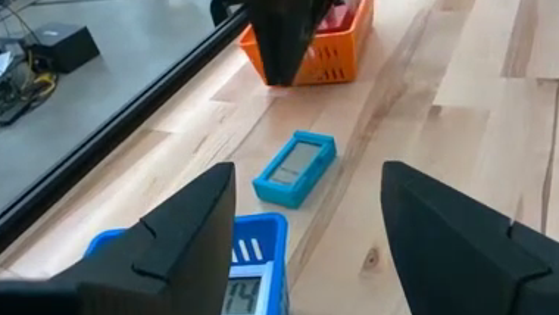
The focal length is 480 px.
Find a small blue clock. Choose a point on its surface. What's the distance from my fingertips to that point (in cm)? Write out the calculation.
Where the fingertips would meet: at (312, 179), depth ≈ 11.0 cm
Small blue clock: at (294, 171), depth ≈ 33.9 cm
Forward = object depth - fingertip depth = 33.9 - 11.0 = 22.9 cm
Right of the fingertips ≈ 0.9 cm
Down from the fingertips ≈ 3.5 cm
Straight-line distance = √(forward² + right² + down²) = √(22.9² + 0.9² + 3.5²) = 23.2 cm
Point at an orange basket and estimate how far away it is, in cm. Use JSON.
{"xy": [330, 62], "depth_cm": 43.6}
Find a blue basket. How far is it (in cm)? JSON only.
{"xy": [261, 228], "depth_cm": 24.5}
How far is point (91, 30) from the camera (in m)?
3.73
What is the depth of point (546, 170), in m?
0.29
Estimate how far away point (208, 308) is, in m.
0.08
